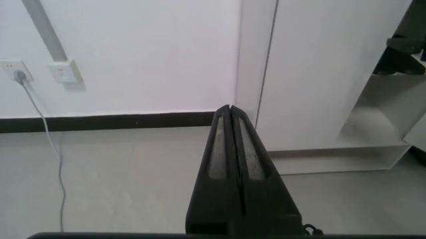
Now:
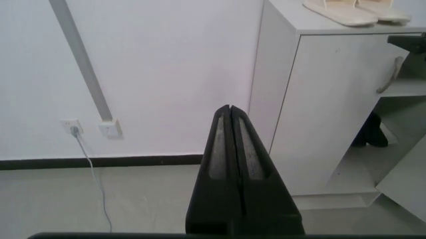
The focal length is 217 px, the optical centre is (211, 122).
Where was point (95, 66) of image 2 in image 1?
out of view
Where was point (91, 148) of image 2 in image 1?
[45, 102]
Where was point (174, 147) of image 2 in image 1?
[149, 103]
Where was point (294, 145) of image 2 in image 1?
[297, 56]
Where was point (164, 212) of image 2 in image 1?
[134, 178]
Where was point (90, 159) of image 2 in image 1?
[46, 120]
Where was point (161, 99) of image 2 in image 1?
[125, 29]
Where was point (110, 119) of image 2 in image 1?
[64, 59]
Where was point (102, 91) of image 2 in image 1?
[46, 14]
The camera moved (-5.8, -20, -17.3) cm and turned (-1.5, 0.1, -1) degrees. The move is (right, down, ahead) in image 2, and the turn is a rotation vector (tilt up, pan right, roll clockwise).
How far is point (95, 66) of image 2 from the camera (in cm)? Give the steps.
Match in image 1: out of view, so can't triangulate
Depth ≈ 66.9 cm
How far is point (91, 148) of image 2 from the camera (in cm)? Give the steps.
Match in image 1: (45, 102)
Lens distortion: small
Corrected for the turn = (45, 102) rotated by (1.5, -0.1, 1) degrees = (44, 93)
Parallax in y = 93 − 148 = -55 px
Pixels from centre = 93 − 122 = -29 px
Depth = (focal length × move down − pixels from centre × move ahead) / parallax = (217 × (-20) − (-29) × (-17.3)) / (-55) = (-4340 − 501.7) / (-55) = -4841.7 / (-55) = 88.0 cm
